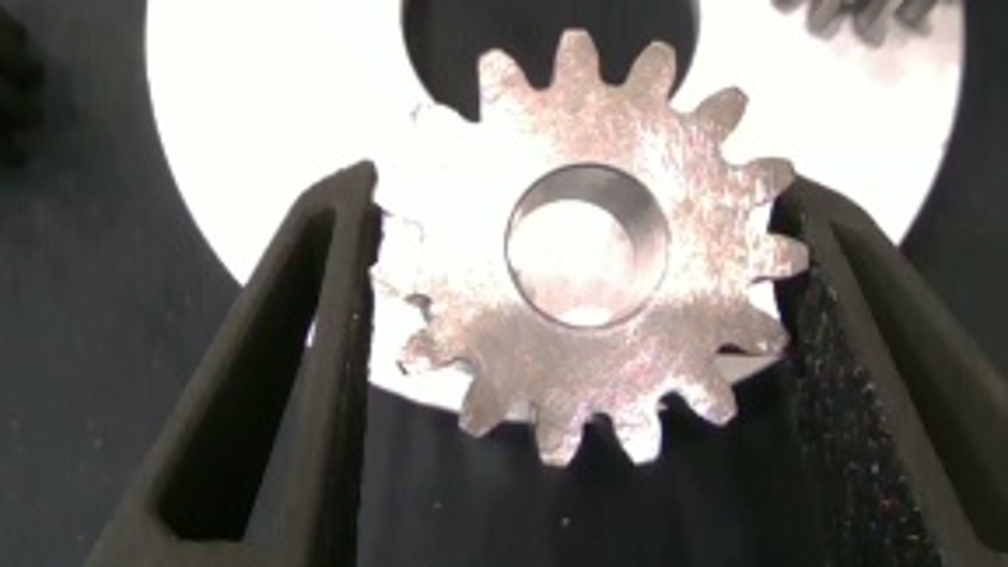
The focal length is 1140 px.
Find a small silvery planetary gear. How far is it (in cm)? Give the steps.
Position in the image: (586, 253)
Opposite edges: (383, 248), (803, 248)
Apparent span = 803 − 383 = 420 px
Real span ≈ 4.0 cm
Depth = focal length × real span / apparent span = 1140 × 4.0 / 420 = 10.9 cm
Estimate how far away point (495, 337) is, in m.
0.105
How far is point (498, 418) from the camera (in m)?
0.104
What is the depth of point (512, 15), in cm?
20.1
